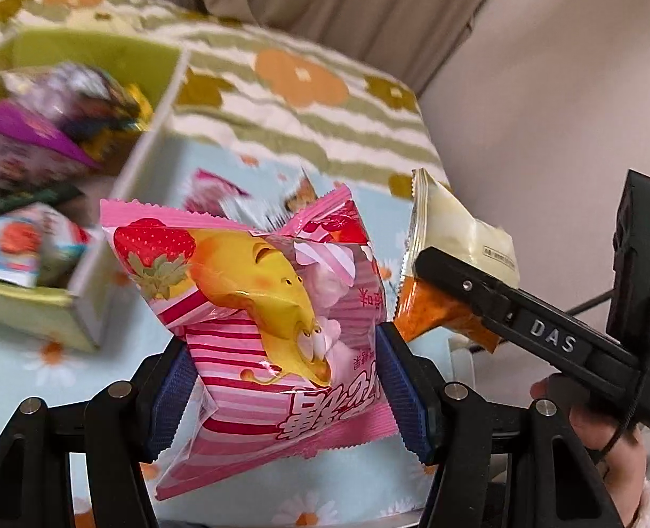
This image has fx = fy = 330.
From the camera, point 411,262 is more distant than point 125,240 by 11 centimeters.
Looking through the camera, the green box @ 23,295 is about 13 centimeters away.
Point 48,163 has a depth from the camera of 20 centimeters.
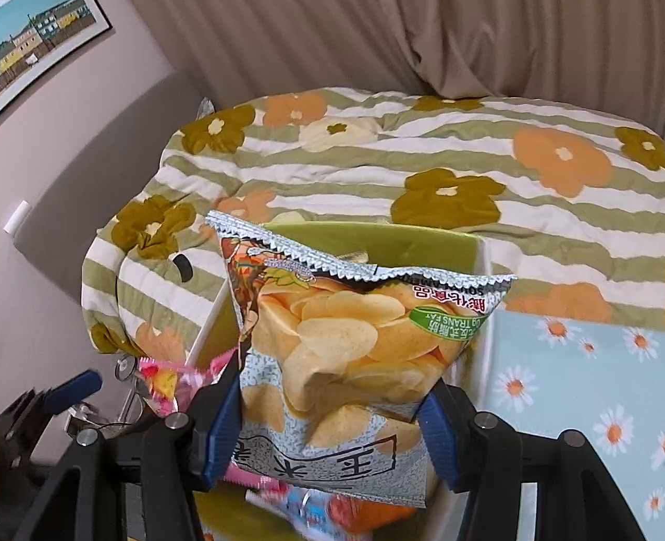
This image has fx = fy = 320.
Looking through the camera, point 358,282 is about 9 centimeters away.
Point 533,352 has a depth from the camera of 30 centimeters.
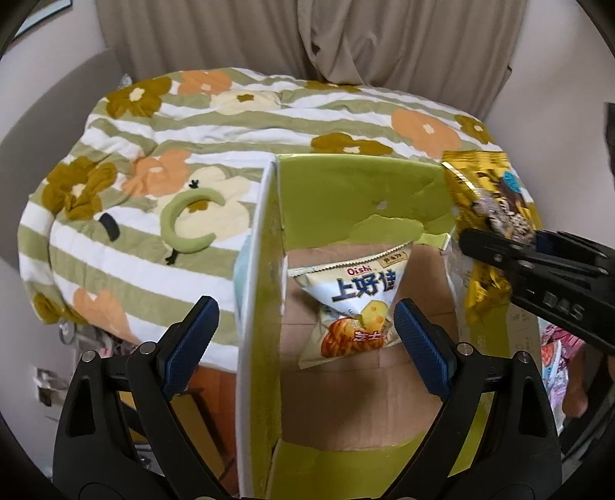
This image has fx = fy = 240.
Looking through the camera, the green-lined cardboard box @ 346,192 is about 24 centimeters away.
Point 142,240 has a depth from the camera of 49 centimeters.
